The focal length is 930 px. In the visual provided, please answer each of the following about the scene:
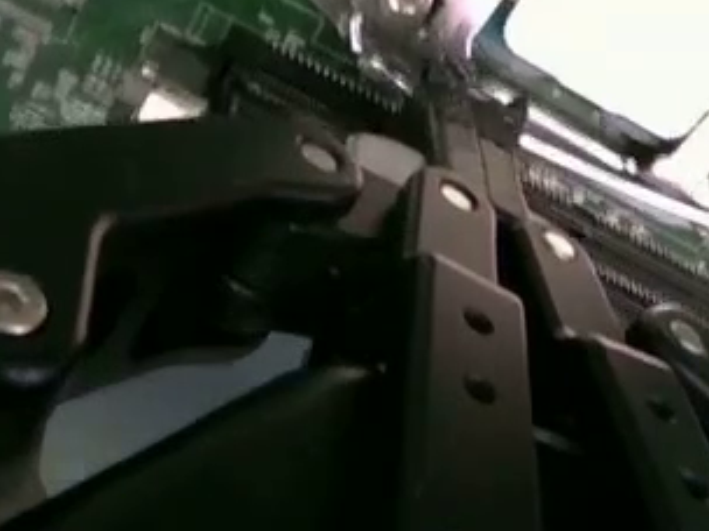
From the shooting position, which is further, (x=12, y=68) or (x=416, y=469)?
(x=12, y=68)

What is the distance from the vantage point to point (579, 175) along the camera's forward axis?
17.0 centimetres

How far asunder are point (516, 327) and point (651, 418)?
1.6 centimetres

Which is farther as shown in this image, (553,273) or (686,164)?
(686,164)

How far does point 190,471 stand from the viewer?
0.072m

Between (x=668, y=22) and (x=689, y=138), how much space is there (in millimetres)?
24

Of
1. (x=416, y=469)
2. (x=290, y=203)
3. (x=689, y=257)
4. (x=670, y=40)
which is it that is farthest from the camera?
(x=689, y=257)

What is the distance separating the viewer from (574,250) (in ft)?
0.414

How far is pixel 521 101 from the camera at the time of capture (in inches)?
6.18

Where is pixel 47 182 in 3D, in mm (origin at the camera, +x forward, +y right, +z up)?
(87, -29, 8)

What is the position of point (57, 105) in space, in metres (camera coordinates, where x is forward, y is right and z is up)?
(0.169, -0.054, 0.029)

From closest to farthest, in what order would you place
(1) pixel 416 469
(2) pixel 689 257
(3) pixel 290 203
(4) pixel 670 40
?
(1) pixel 416 469, (3) pixel 290 203, (4) pixel 670 40, (2) pixel 689 257

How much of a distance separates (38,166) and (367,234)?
39 mm

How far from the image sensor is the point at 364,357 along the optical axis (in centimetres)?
9.8

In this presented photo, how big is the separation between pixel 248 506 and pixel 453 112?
8.9cm

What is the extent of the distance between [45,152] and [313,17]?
0.252ft

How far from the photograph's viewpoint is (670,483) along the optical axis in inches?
3.25

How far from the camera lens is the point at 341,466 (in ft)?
0.260

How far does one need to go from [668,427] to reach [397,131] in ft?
0.263

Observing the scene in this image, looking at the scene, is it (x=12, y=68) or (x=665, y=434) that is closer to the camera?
(x=665, y=434)

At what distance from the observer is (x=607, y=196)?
173mm

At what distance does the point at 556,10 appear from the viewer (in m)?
0.145

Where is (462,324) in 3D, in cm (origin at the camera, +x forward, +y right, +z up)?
(9.1, 1.1, -0.6)
